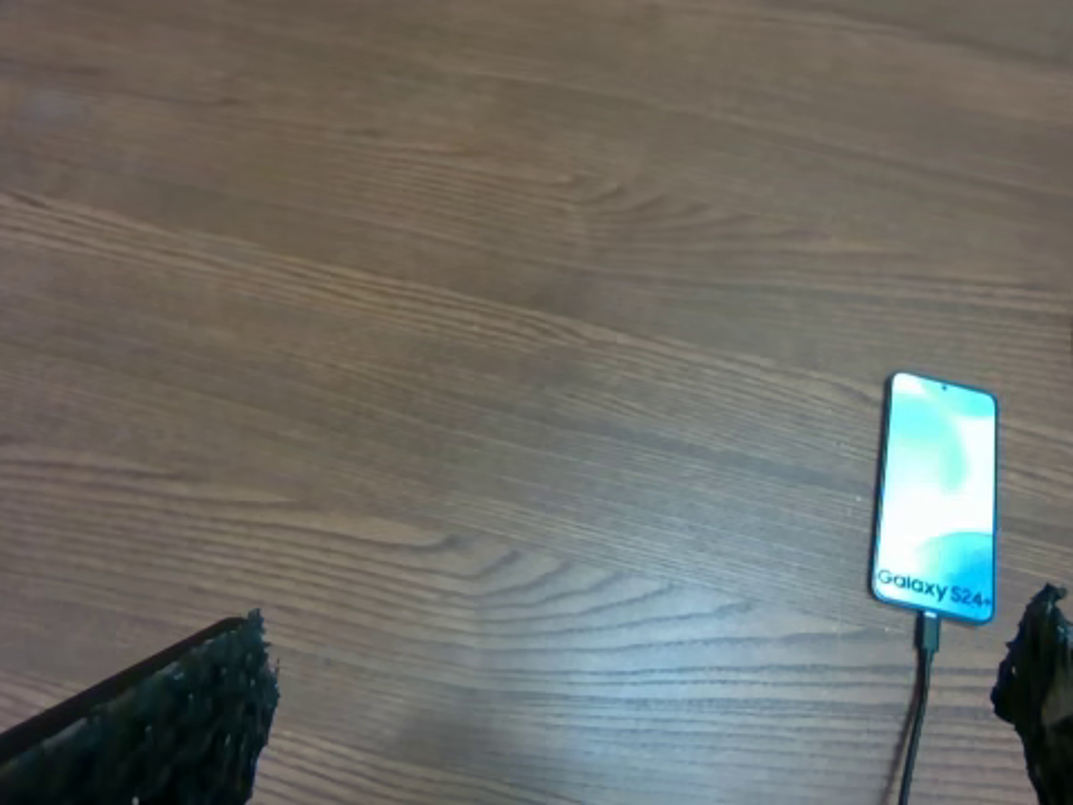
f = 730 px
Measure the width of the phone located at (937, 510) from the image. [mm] Close to 76mm.
